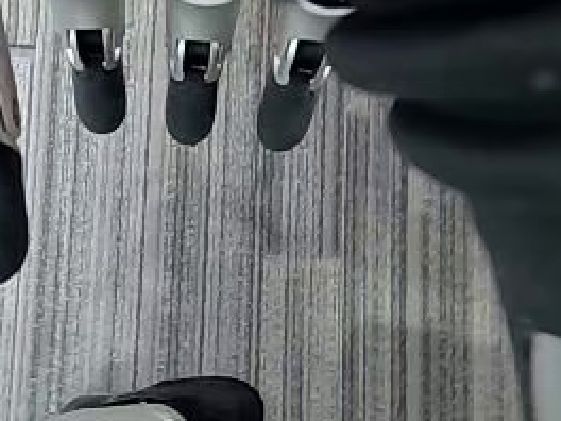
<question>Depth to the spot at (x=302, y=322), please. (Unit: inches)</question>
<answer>The camera is 22.3 inches from the spot at (x=302, y=322).</answer>
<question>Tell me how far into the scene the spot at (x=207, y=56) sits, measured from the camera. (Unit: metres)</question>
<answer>The spot at (x=207, y=56) sits about 0.184 metres away.</answer>
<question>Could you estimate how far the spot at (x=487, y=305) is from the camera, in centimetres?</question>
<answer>Looks like 60.5 centimetres.</answer>
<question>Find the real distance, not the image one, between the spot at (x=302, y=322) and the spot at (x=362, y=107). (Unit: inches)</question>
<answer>Best guess: 7.8 inches.</answer>
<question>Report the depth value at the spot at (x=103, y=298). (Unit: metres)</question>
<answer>Roughly 0.537 metres from the viewpoint.</answer>
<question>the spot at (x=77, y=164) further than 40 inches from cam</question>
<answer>Nope</answer>
